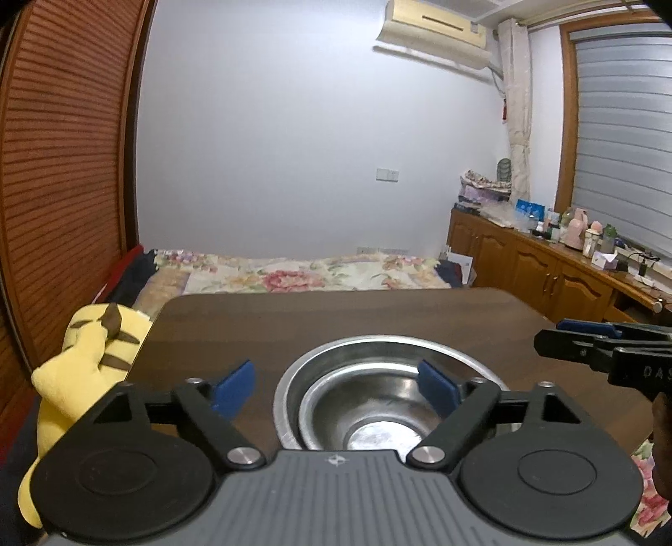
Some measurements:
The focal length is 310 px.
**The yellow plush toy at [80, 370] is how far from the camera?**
Estimated at 0.35 m.

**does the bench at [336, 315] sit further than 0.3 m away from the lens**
yep

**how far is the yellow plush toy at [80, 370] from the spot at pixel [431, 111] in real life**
Around 2.56 m.

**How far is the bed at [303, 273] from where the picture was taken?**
The bed at [303, 273] sits about 1.40 m away.

